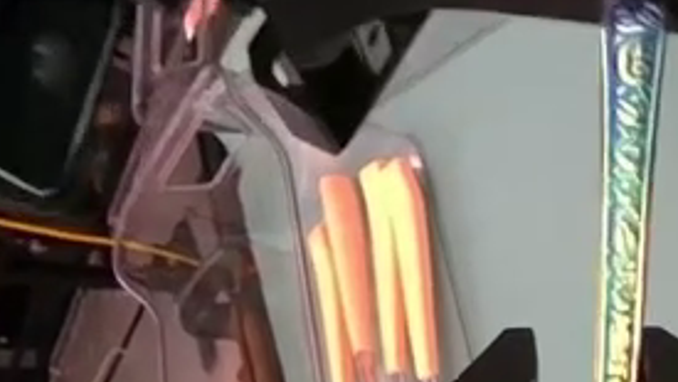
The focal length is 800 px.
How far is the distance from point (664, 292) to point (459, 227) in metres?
0.127

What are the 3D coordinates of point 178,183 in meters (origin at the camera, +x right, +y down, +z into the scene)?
(-0.089, -0.004, 0.488)

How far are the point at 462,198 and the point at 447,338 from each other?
0.221ft

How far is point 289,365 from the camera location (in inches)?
20.14

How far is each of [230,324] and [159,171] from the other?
0.155 m

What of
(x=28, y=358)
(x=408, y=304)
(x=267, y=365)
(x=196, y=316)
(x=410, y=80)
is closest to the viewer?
(x=408, y=304)

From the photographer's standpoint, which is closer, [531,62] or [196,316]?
[531,62]

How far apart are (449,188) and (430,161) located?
0.080 ft

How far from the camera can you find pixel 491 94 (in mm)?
370

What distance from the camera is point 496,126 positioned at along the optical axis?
365mm

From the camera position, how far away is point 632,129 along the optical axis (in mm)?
93

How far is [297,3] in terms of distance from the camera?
0.153m

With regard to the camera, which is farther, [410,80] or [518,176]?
[410,80]

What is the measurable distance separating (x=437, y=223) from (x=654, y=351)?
12.03 inches

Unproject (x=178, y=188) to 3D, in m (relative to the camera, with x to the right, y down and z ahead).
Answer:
(-0.091, -0.001, 0.501)

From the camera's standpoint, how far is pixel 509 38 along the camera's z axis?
0.364m

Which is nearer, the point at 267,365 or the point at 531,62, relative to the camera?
the point at 531,62

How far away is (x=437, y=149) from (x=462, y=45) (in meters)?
0.053

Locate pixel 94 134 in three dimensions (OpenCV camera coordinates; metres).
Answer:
(-0.040, -0.009, 0.145)

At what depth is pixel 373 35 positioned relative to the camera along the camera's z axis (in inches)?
7.77

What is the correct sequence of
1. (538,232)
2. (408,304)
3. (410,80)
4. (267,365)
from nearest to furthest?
1. (538,232)
2. (408,304)
3. (410,80)
4. (267,365)

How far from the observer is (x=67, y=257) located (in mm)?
2916

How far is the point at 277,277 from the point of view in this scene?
0.539 meters
